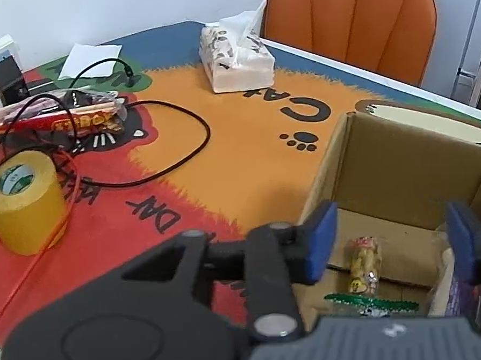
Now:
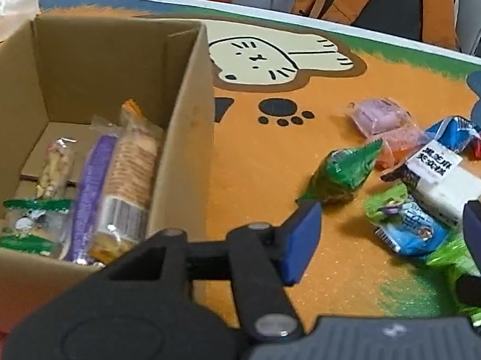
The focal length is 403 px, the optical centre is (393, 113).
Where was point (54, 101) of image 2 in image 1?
[344, 190]
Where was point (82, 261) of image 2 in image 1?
out of view
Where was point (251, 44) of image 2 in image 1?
out of view
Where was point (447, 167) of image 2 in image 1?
out of view
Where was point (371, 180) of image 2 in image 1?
out of view
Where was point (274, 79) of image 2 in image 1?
out of view
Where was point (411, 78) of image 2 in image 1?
out of view
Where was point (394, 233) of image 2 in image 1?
out of view
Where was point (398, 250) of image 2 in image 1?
out of view
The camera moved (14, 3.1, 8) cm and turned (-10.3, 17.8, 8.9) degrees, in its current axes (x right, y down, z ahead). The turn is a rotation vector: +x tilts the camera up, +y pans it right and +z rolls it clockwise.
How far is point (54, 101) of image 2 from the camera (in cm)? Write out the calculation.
Match in image 1: (344, 190)
Lens distortion: too large to triangulate
Depth by eye ≈ 24.3 cm
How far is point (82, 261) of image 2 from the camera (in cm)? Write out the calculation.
Match in image 1: out of view, so can't triangulate
Depth by eye ≈ 13.9 cm
